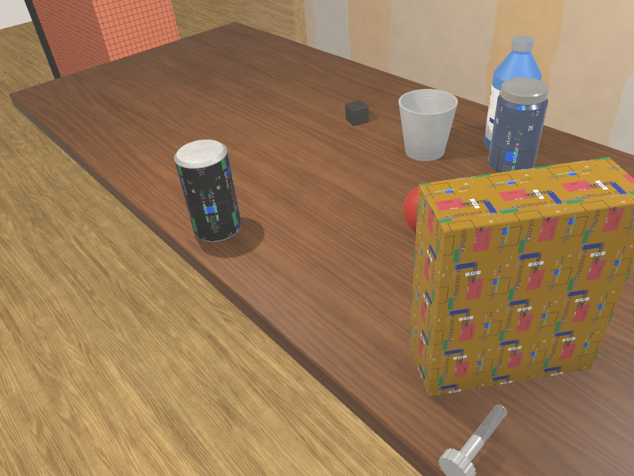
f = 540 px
In camera coordinates, the box at (518, 272) has a depth of 43 centimeters.
The depth of the can at (208, 190) is 67 centimeters.
Of the surface at (402, 274) and the bolt at (471, 447), the more distant from the viewpoint is the surface at (402, 274).
